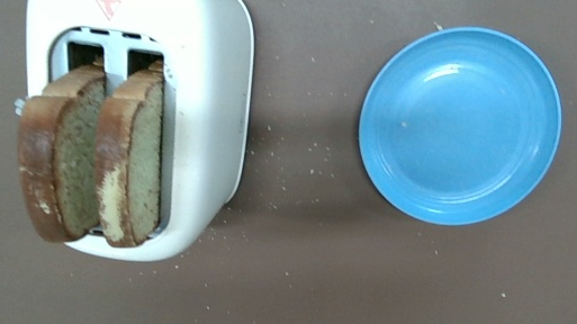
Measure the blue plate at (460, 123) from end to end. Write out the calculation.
Real span ≈ 19.7 cm
Endpoints: (360, 126), (560, 126)
Apparent span = 560 - 360 = 200 px
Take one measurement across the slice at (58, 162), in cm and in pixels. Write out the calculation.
Real span ≈ 10.4 cm
Endpoints: (54, 241), (63, 76)
Apparent span = √((63 - 54)² + (241 - 76)²) = 165 px
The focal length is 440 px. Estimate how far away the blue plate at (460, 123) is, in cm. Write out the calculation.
Distance from the camera = focal length · real span / apparent span = 440 · 19.7 / 200 = 43.3 cm
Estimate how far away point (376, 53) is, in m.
0.439
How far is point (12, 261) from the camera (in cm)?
52.4
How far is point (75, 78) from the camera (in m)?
0.278
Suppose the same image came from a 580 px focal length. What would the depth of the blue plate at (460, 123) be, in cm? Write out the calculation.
Distance from the camera = focal length · real span / apparent span = 580 · 19.7 / 200 = 57.1 cm
